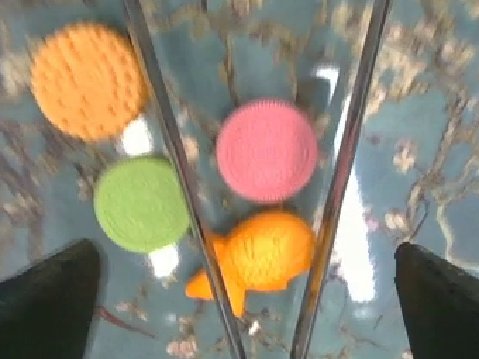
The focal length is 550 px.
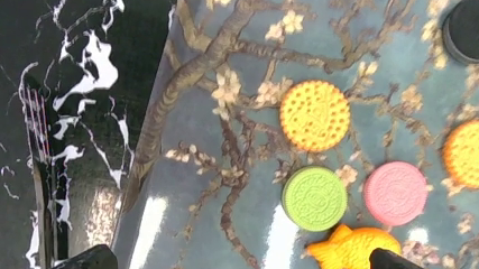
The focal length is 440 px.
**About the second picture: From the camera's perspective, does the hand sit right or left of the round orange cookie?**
left

